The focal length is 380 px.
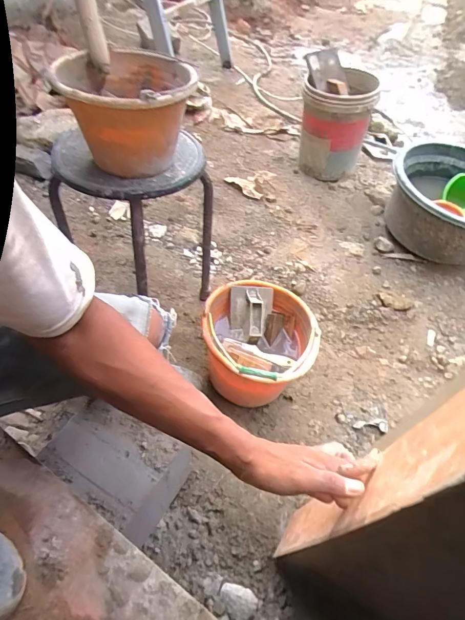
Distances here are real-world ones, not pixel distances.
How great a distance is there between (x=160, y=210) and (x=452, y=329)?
110.3cm

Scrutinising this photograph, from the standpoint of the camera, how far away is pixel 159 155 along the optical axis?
72.9 cm

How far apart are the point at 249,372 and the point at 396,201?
0.981 m

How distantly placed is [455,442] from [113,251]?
3.890ft

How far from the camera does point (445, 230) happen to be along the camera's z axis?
1269 mm

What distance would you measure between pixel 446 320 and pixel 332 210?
0.635 meters

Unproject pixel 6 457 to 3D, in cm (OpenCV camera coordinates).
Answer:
(-34.3, 22.4, 57.9)

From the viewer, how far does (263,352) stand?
0.959 m

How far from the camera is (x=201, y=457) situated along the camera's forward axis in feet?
2.837

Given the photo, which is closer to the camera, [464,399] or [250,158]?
[464,399]

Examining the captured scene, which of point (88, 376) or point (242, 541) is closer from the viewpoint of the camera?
point (88, 376)

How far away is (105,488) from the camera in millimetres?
615

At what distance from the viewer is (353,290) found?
4.316 ft

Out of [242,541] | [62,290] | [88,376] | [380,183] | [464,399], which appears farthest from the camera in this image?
[380,183]

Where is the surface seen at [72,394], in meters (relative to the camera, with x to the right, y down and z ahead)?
(-0.212, 0.112, 0.504)

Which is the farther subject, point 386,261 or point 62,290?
point 386,261

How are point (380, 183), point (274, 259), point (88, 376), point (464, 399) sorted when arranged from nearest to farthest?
point (464, 399) → point (88, 376) → point (274, 259) → point (380, 183)

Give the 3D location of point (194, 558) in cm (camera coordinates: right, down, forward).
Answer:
(-7.6, 49.9, 76.7)

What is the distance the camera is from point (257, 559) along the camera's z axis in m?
0.776

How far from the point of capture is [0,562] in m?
0.467

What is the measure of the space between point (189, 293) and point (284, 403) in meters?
0.457

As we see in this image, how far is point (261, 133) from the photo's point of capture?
196.6 centimetres

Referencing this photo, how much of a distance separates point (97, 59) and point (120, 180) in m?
0.224
